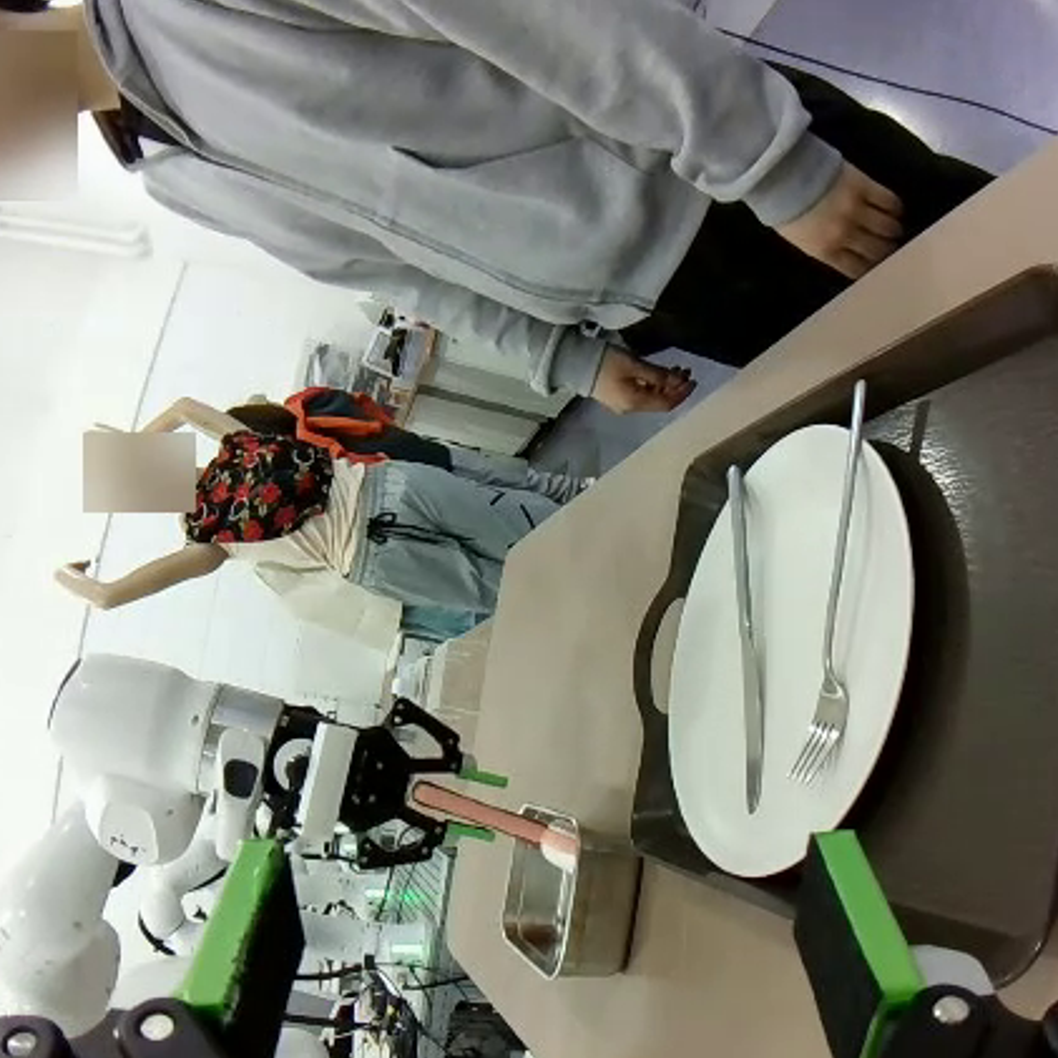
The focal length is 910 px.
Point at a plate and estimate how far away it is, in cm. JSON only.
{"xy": [797, 483], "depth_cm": 52.1}
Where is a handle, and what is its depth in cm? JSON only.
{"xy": [858, 408], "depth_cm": 44.1}
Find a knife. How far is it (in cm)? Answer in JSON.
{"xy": [735, 478], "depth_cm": 57.8}
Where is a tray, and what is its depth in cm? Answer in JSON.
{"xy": [986, 428], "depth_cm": 38.7}
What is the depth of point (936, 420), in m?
0.425
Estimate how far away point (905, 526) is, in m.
0.405
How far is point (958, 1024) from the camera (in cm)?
10.3
